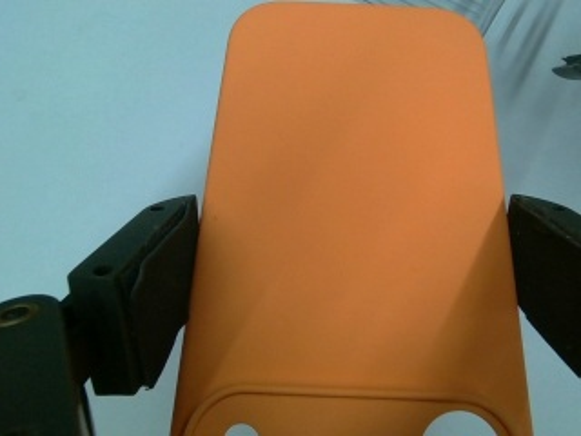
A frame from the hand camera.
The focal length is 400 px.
1. Is the case at x=351, y=208 at less than 6.4 cm from the camera?
A. No B. Yes
A
2. Is point x=4, y=404 at less than 10 cm from the camera?
A. No B. Yes
B
3. Is point x=211, y=313 at less than 5.3 cm from the camera?
A. Yes B. No
B
4. Is point x=396, y=138 at less than 20 cm from the camera?
A. Yes B. No
A
5. Is point x=4, y=157 at less than 50 cm from the camera?
A. No B. Yes
B
